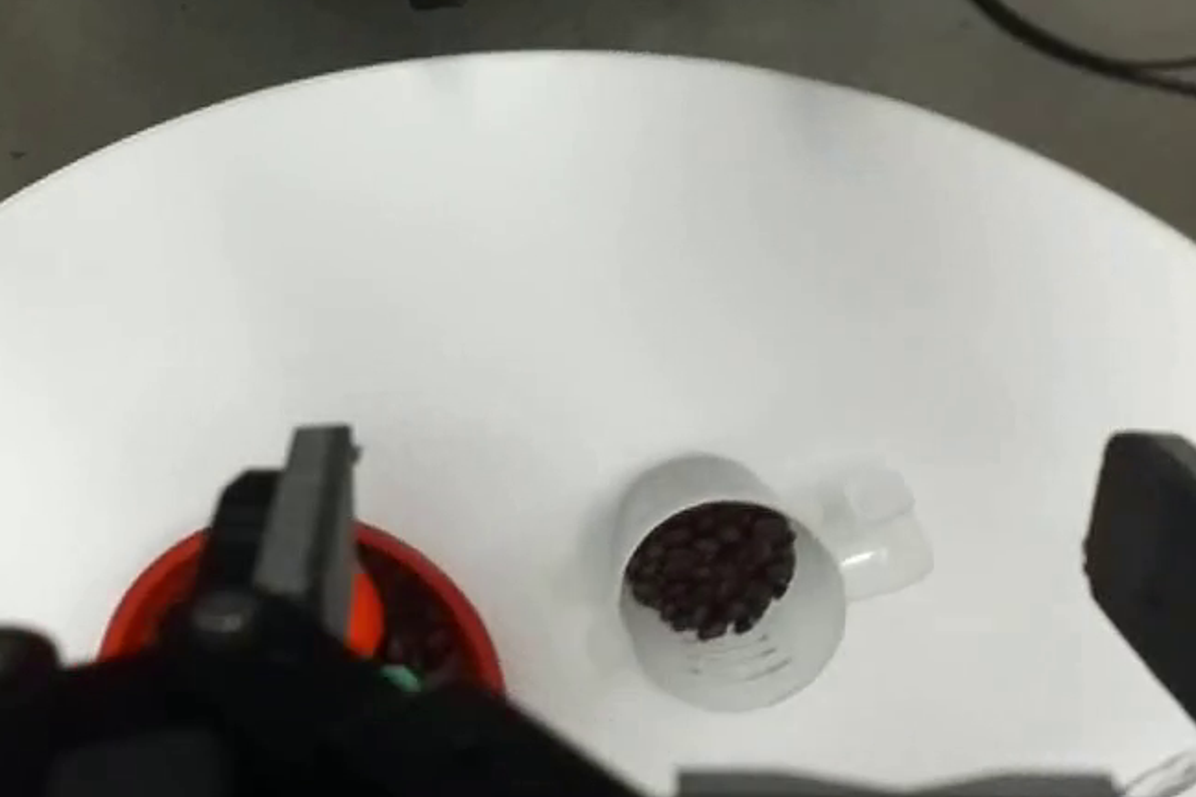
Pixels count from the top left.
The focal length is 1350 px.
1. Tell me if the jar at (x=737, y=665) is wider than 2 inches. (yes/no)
yes
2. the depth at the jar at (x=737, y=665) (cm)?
I'd estimate 58.4 centimeters.
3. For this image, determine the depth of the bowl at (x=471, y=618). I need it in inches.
Roughly 21.5 inches from the viewpoint.
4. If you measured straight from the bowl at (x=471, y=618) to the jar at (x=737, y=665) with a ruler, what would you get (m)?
Just about 0.124 meters.
